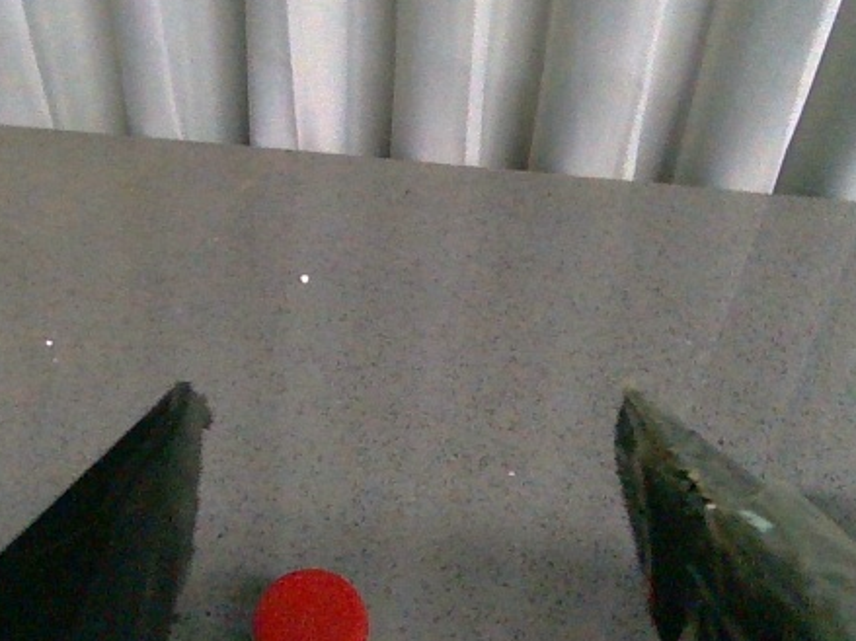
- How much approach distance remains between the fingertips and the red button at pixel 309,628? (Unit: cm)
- Around 8 centimetres to go.
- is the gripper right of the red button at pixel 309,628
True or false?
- True
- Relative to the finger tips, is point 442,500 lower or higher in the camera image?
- Point 442,500 is lower in the camera image.
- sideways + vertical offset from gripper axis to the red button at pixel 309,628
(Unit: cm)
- Move 2 centimetres to the left and 17 centimetres down.
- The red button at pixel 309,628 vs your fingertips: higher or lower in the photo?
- The red button at pixel 309,628 is lower in the photo.
